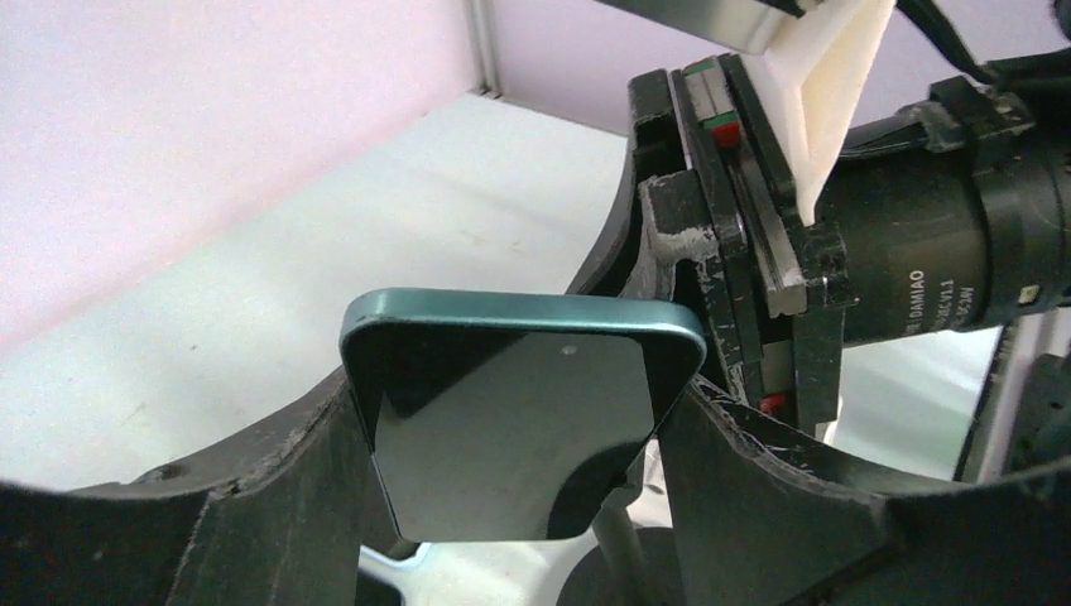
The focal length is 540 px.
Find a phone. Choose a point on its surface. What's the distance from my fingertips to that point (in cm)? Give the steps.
Where the fingertips would meet: at (530, 369), depth ≈ 14.9 cm
Phone: at (518, 388), depth ≈ 10.3 cm
Forward = object depth - fingertip depth = 10.3 - 14.9 = -4.6 cm
Right of the fingertips ≈ -0.2 cm
Down from the fingertips ≈ -0.2 cm
Straight-line distance = √(forward² + right² + down²) = √((-4.6)² + (-0.2)² + (-0.2)²) = 4.6 cm
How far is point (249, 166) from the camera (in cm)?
62.4
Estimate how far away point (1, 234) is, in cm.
48.2
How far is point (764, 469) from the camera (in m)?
0.07
